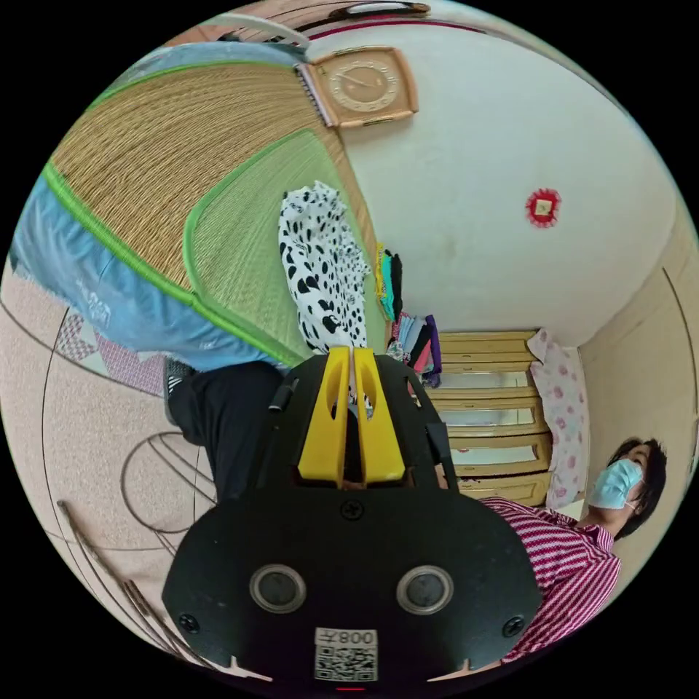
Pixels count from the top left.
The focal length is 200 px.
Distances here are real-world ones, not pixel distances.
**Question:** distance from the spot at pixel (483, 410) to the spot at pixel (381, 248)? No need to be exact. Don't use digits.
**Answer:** one hundred seventy-nine centimetres

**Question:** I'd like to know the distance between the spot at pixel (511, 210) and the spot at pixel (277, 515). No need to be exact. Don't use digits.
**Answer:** one hundred forty-eight centimetres

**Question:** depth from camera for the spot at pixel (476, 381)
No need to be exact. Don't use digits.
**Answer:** one hundred ninety centimetres

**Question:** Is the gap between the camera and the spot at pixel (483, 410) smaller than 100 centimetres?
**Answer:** no

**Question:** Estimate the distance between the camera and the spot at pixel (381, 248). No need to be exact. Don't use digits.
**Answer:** one hundred nineteen centimetres

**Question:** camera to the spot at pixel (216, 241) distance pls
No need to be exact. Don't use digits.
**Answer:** twenty-three centimetres

